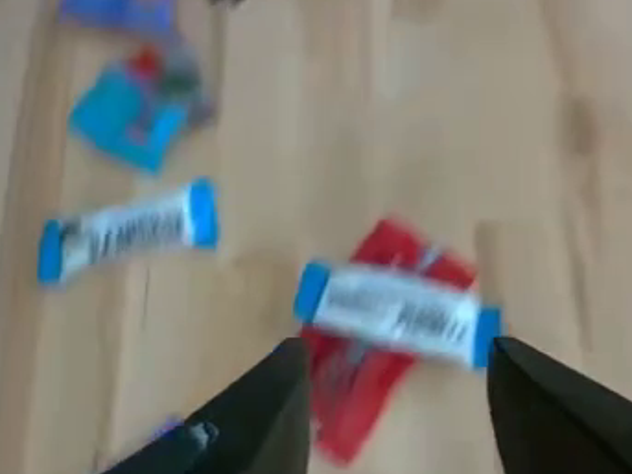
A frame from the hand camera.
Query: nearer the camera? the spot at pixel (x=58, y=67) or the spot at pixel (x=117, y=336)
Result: spot at pixel (x=117, y=336)
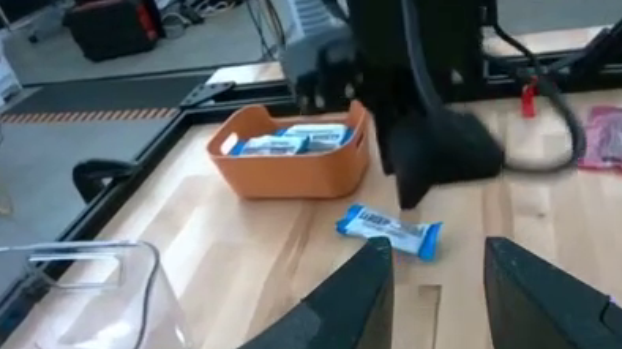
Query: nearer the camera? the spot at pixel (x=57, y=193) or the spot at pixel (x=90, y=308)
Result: spot at pixel (x=90, y=308)
